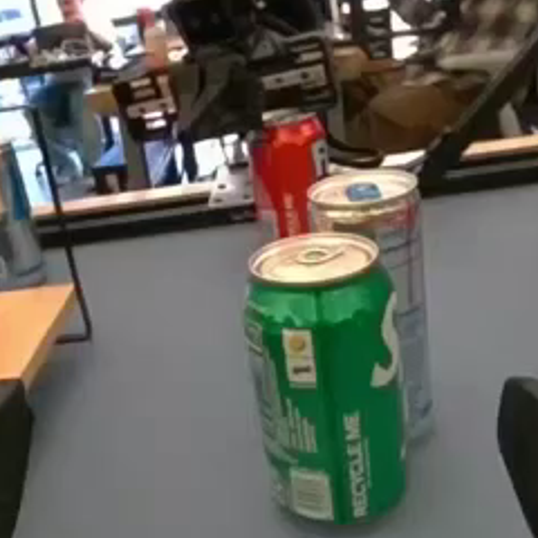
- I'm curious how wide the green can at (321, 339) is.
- about 0.062 m
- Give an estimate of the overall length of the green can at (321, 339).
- about 0.129 m
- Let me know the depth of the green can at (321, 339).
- about 0.289 m
